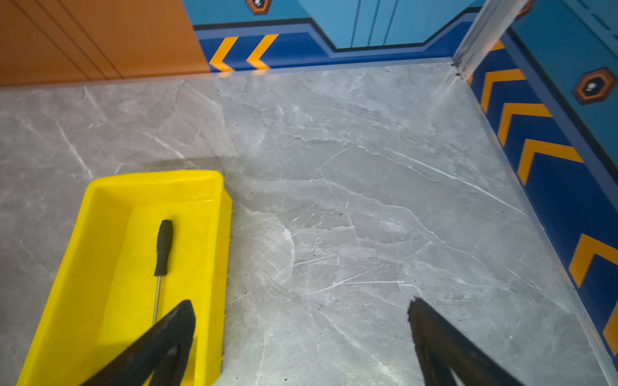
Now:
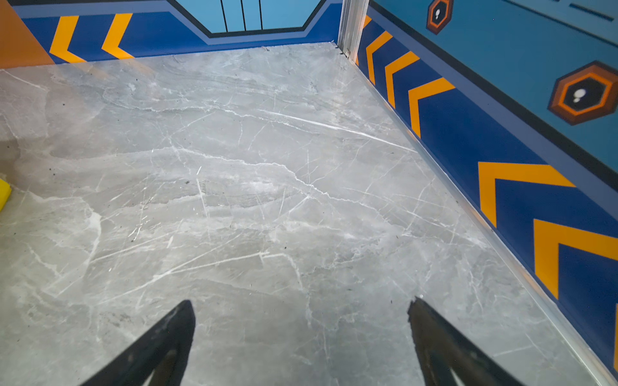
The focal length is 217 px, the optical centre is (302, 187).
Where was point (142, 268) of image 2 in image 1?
[325, 276]
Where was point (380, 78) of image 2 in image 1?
[494, 111]
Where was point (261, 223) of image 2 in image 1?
[397, 258]
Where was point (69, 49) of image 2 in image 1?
[223, 61]
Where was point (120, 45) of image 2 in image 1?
[260, 58]
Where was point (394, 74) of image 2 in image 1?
[513, 116]
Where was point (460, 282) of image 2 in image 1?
[542, 334]
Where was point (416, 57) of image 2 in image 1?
[548, 113]
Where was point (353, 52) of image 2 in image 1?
[469, 69]
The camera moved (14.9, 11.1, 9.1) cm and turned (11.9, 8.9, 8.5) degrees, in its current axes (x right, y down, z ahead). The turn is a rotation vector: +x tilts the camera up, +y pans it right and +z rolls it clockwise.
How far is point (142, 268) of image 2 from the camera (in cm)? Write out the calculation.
Same point in image 1: (325, 276)
Lens distortion: small
Without the rotation = (325, 276) rotated by (-11.9, -8.9, -8.5) degrees = (310, 331)
Parallax in x = 310 − 142 = 168 px
Pixels from centre = 310 − 302 = 8 px
Depth = (focal length × move right − pixels from centre × move ahead) / parallax = (217 × 14.9 − 8 × 9.1) / 168 = (3233.3 − 72.8) / 168 = 3160.5 / 168 = 18.8 cm
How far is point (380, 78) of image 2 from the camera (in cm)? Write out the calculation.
Same point in image 1: (494, 111)
Lens distortion: small, but non-square pixels can throw off triangulation
Depth by eye ≈ 45.0 cm
